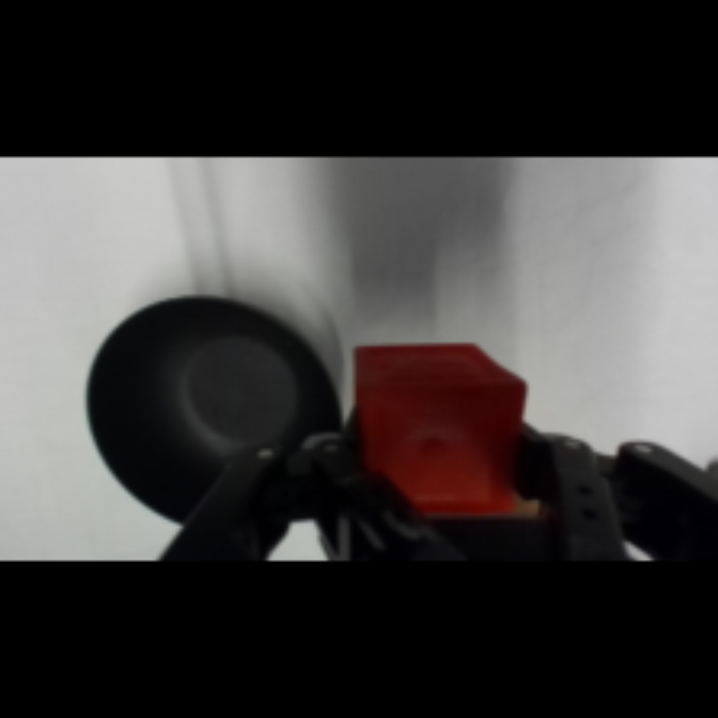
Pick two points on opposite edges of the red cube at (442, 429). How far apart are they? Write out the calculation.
True size ≈ 5.2 cm
Endpoints: (360, 429), (517, 429)
Size in the image = 517 − 360 = 157 px
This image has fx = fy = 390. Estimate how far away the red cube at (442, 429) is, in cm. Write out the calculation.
Depth = focal length × true size / size in the image = 390 × 5.2 / 157 = 12.9 cm
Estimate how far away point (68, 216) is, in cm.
28.8
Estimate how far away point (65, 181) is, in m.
0.281
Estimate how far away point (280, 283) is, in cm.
29.4
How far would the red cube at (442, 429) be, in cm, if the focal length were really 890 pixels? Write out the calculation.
Depth = focal length × true size / size in the image = 890 × 5.2 / 157 = 29.5 cm
